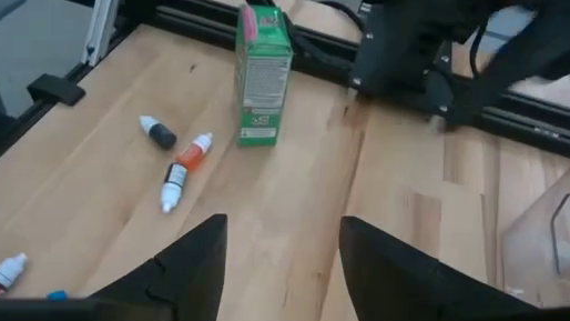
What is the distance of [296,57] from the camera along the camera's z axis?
467mm

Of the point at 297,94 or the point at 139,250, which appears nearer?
the point at 139,250

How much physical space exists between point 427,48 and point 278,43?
0.674ft

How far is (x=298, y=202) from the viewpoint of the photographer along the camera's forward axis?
0.355 metres

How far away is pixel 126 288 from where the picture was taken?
0.060 meters

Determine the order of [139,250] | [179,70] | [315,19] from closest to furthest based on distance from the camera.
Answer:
1. [139,250]
2. [179,70]
3. [315,19]

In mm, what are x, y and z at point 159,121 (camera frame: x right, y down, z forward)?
(-133, -41, 370)

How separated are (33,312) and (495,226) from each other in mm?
422

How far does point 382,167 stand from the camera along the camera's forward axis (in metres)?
0.402

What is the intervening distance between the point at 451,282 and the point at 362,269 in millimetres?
25

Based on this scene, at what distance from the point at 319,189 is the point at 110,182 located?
0.676ft

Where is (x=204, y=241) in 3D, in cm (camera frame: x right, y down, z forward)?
(-1.9, 1.9, 8.3)

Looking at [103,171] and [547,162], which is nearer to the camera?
[103,171]

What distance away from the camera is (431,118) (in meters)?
0.465

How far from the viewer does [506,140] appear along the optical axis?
462mm

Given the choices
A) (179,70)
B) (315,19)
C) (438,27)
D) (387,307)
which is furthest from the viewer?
(315,19)

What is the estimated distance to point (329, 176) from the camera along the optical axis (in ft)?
1.255

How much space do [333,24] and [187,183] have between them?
0.358 metres

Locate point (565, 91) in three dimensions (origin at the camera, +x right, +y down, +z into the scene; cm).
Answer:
(39.9, -9.8, 54.5)

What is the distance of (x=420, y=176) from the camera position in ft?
1.323

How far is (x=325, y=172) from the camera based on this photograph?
38.3 cm

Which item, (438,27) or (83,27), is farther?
(83,27)

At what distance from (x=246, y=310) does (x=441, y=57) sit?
1.378ft
